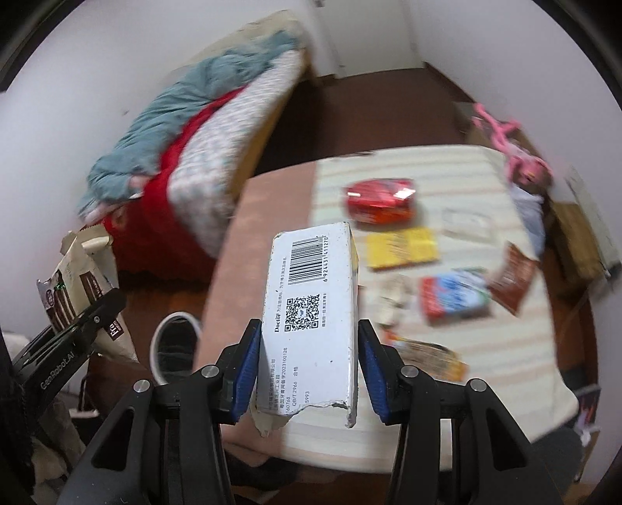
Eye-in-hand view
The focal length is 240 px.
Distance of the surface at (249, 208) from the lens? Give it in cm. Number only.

51.3

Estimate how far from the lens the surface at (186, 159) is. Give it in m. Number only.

0.722

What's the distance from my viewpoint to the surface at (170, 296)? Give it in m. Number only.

1.133

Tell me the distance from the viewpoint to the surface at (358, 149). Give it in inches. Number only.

46.1

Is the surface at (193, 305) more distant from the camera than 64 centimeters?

Yes

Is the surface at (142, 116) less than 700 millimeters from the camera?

No

